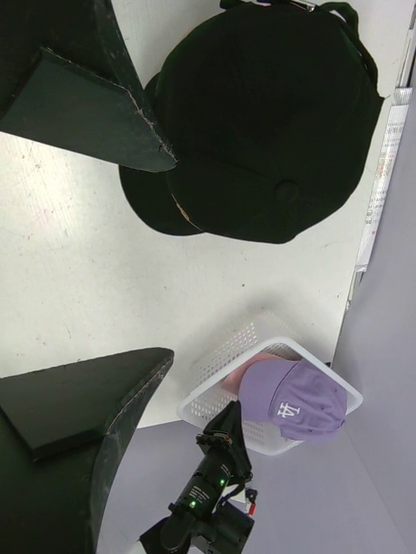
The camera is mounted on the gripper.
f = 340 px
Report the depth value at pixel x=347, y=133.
0.226 m.
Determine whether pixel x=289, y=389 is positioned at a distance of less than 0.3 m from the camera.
No.
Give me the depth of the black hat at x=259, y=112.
0.217 m.
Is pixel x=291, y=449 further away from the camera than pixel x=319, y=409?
Yes.
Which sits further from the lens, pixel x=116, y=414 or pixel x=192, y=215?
Pixel x=192, y=215.
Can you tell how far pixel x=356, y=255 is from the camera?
0.635 m.
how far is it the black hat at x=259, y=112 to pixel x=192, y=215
0.098 m.
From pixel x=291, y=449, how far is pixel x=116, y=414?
0.866 m.
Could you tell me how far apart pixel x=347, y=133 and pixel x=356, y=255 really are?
0.455 m.
